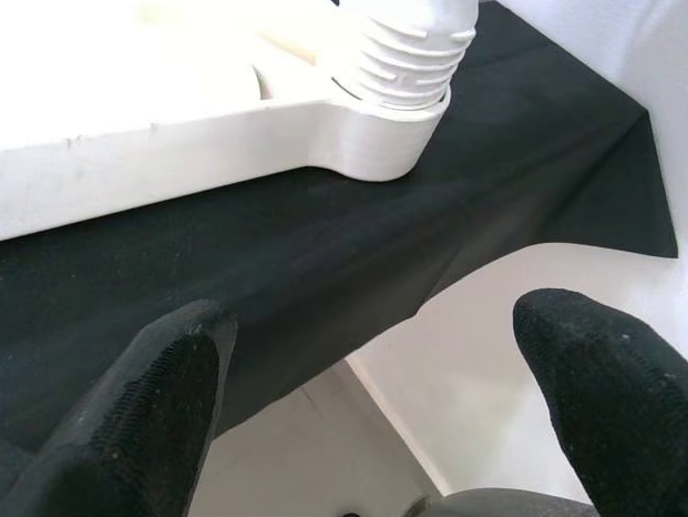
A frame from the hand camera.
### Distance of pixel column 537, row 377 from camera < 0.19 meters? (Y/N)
Y

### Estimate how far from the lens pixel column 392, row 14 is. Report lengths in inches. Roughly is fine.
7 inches

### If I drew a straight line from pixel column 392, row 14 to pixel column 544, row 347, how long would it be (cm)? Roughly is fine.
14 centimeters

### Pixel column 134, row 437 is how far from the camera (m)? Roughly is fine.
0.06 meters

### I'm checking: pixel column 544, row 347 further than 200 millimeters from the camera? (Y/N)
N

